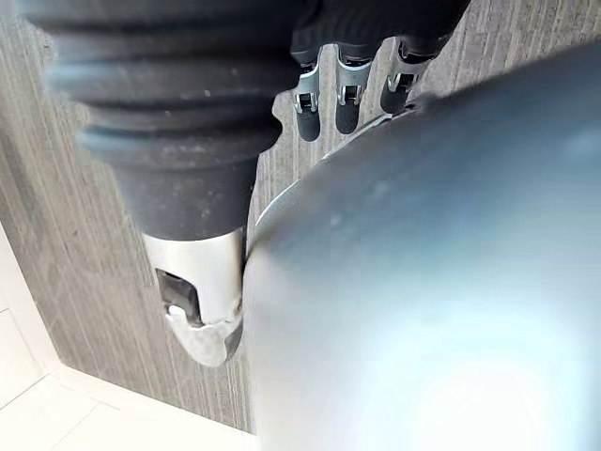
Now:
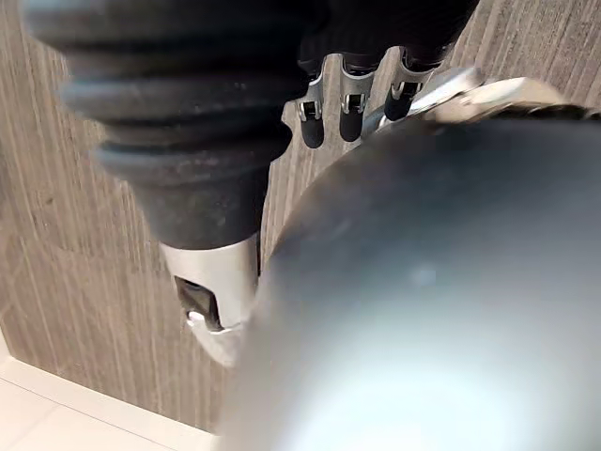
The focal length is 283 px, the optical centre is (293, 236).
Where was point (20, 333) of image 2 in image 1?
[66, 343]
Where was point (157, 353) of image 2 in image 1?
[173, 355]
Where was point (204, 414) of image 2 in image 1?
[217, 408]
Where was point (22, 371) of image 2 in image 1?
[70, 376]
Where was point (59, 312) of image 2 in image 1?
[94, 324]
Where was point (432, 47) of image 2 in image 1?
on the gripper
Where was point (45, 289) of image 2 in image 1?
[81, 305]
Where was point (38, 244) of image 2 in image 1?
[71, 269]
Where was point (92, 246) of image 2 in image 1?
[111, 267]
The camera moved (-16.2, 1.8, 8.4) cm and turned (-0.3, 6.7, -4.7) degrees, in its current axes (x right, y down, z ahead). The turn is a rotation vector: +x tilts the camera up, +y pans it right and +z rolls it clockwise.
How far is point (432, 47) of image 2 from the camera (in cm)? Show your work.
Match in image 1: it moves with the camera, so can't triangulate
Depth ≈ 9.4 cm
